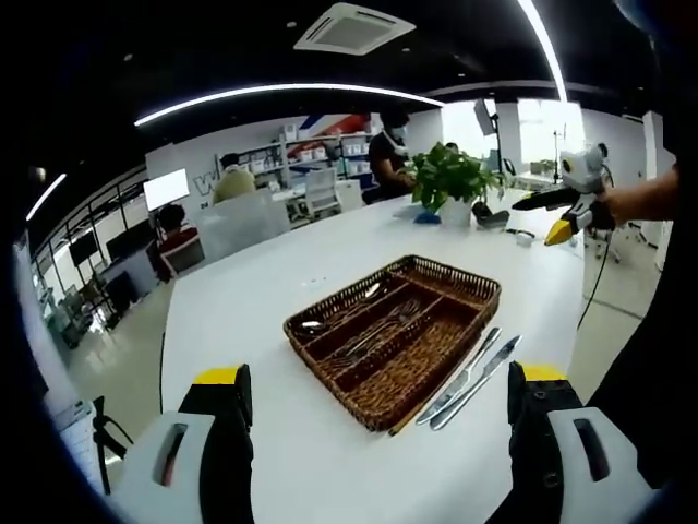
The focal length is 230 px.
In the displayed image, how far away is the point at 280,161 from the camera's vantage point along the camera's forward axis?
4.712 m

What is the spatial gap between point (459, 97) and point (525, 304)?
5970 millimetres

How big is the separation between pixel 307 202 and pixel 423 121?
4.527 m

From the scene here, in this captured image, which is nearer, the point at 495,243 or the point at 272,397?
the point at 272,397

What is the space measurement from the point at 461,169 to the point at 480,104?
5.227 feet

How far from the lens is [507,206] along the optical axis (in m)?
1.107

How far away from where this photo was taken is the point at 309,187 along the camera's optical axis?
264.8 centimetres

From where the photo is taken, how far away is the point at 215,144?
3.717 metres

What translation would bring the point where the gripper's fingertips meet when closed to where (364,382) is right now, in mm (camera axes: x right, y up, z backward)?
(-7, -116, -185)

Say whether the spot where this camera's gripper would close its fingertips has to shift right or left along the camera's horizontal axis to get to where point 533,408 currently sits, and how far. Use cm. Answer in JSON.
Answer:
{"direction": "right", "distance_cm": 5.9}

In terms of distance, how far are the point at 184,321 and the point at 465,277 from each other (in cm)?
74.1

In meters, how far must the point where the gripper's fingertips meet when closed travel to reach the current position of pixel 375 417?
0.154

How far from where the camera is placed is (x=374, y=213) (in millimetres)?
1205

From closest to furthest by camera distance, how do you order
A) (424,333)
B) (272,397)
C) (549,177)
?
(272,397)
(424,333)
(549,177)

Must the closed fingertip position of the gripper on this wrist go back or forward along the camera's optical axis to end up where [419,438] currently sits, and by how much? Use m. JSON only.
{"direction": "forward", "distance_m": 0.097}

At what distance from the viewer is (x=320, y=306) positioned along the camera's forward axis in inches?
17.05

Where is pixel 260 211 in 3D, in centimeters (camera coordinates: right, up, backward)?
(-58.3, 30.2, -108.4)

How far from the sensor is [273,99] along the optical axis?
3.676 m

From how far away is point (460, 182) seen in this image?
726 mm

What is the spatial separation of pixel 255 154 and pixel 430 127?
441.5cm

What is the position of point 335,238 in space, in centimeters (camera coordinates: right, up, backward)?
(-14.4, 12.2, -91.4)

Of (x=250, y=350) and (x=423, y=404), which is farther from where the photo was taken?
(x=250, y=350)

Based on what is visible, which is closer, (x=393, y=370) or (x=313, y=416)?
(x=313, y=416)

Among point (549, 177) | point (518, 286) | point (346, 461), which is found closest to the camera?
point (346, 461)

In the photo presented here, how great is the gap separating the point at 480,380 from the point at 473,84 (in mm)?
5477

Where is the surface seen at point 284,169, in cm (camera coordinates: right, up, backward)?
(-202.8, 230.7, -474.9)

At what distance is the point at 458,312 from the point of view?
39.1 cm
